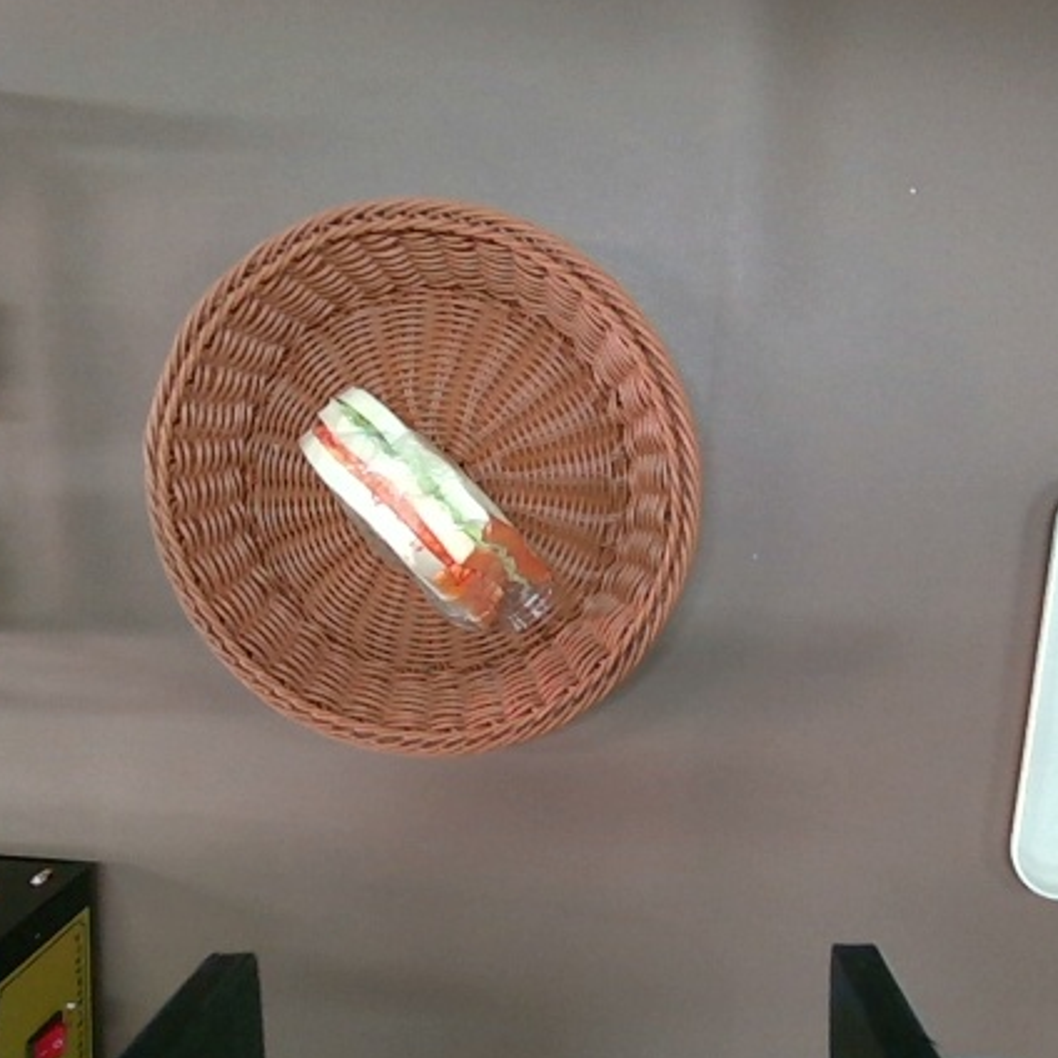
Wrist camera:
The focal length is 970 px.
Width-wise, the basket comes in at twenty-nine centimetres.
